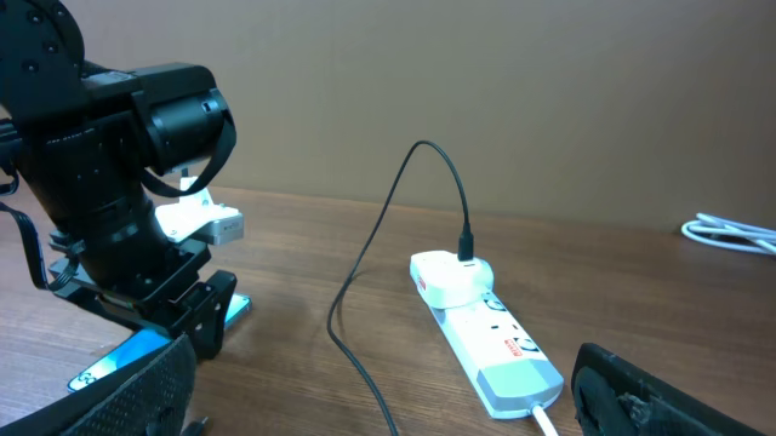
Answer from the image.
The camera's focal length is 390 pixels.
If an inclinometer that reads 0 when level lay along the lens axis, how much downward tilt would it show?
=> 26 deg
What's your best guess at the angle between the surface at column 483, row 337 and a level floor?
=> 5 deg
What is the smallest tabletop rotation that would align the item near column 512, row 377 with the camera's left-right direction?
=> 69 deg
